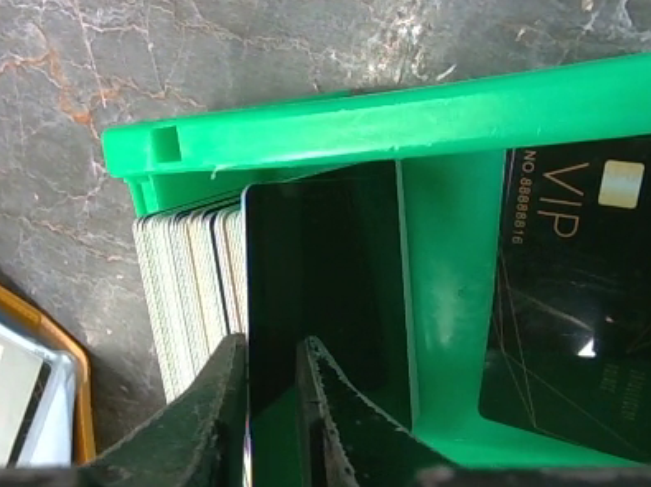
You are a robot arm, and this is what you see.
(1) Please tell me the depth of the surface at (86, 379) as seen from the camera. (Unit: metres)
Solution: Approximately 0.273 meters.
(2) How much distance lies between the surface at (86, 379) and the surface at (279, 308), point to point? (Unit: metres)
Solution: About 0.172 meters, straight-line.
(3) What is the depth value of the surface at (276, 412)? (Unit: metres)
Solution: It's 0.134 meters away.
(4) Depth to the surface at (498, 32), please. (Unit: metres)
Solution: It's roughly 0.169 meters from the lens.
(5) Any idea how far the surface at (325, 321) is from the surface at (292, 380)? (Unit: metres)
Solution: Looks like 0.018 meters.
